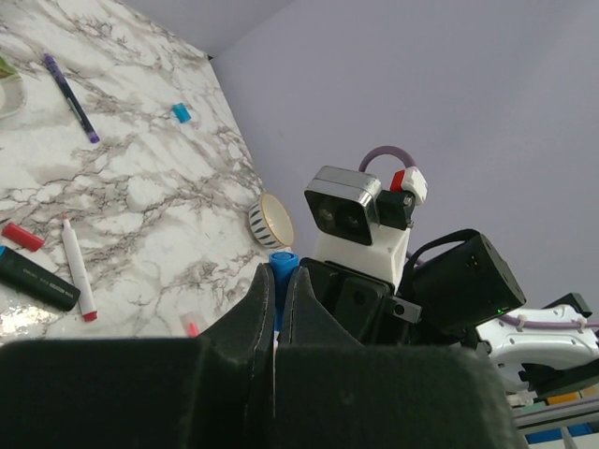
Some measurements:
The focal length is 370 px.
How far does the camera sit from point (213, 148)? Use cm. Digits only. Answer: 71.9
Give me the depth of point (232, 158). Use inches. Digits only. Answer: 30.5
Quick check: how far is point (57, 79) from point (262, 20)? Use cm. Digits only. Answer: 57.2
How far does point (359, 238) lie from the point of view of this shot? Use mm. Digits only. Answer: 223
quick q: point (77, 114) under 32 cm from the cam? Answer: No
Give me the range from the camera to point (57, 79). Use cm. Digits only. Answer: 43.6
